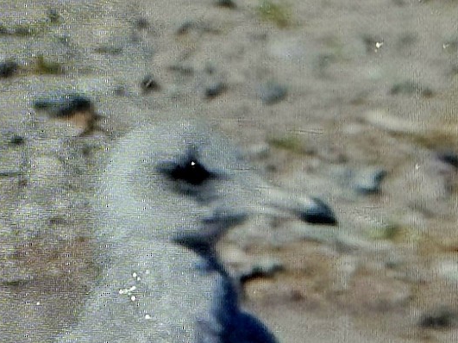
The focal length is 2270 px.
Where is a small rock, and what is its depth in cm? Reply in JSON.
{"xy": [63, 103], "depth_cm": 150.7}
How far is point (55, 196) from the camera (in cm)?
153.5
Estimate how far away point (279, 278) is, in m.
1.519
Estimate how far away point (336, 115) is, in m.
1.469
